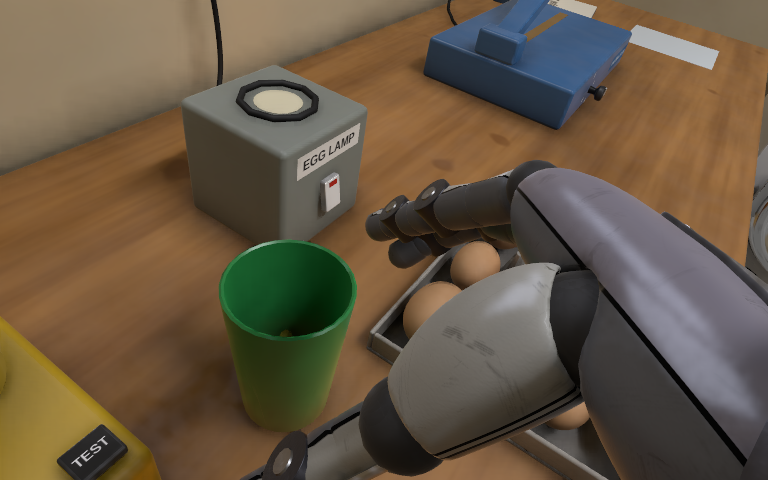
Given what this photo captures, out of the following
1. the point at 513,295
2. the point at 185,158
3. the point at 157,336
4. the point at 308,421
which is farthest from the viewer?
the point at 185,158

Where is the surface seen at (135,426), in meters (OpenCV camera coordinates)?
(-0.153, 0.115, 0.309)

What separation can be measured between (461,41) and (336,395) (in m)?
0.56

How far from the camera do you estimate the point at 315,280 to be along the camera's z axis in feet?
1.00

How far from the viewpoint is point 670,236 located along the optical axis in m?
0.08

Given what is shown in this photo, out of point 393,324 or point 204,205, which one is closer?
point 393,324

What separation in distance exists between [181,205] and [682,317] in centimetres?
46.1

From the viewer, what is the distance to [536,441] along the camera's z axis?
0.32 meters

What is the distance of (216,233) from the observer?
0.44 m

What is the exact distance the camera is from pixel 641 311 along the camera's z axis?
67mm

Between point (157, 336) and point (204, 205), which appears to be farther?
point (204, 205)

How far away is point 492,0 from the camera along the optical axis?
1.12 m

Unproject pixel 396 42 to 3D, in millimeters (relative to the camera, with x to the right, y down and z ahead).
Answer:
(21, -332, 844)

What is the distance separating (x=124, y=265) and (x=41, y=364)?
135 mm

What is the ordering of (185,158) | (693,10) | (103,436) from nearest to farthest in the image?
(103,436) → (185,158) → (693,10)

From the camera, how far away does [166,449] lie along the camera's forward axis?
0.30 m

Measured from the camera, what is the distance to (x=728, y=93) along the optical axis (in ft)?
2.95

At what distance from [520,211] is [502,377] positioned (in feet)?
0.13

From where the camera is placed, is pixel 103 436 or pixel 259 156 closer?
pixel 103 436

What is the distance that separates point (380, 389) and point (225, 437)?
254 millimetres

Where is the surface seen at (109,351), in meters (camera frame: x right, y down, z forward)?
(-0.188, 0.076, 0.344)

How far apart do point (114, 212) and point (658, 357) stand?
47.1cm

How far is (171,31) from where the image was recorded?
21.64 inches
